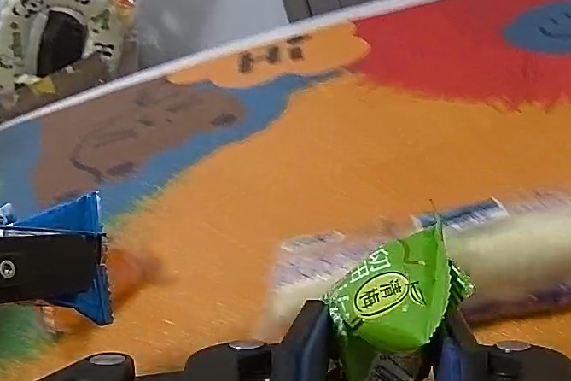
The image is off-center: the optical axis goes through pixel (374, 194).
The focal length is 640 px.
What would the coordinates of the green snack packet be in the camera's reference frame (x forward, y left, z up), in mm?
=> [130, -3, -28]
